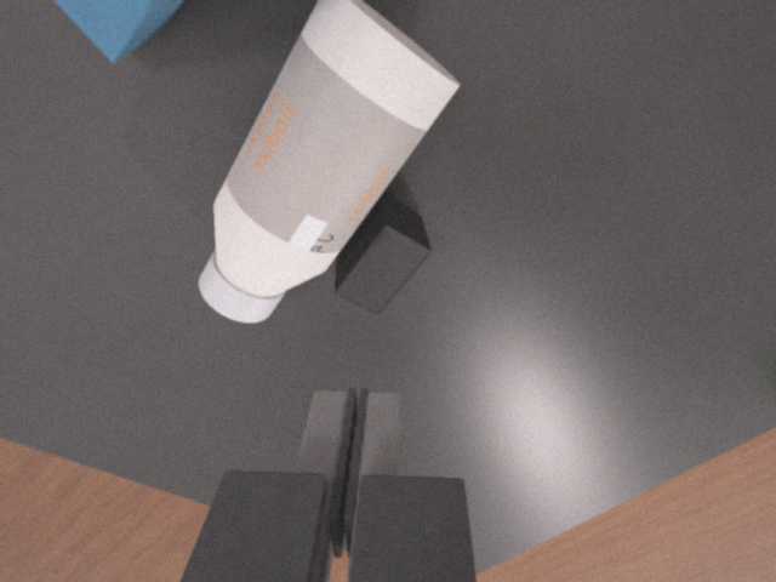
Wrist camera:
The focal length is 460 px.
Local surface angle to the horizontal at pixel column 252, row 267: 25 degrees
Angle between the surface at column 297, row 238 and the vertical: 81 degrees
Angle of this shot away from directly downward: 37 degrees
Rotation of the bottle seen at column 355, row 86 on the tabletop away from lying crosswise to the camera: 55 degrees
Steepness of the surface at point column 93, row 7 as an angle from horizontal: 44 degrees
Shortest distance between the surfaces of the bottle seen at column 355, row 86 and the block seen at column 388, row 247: 7 mm
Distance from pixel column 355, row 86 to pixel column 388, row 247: 59 mm
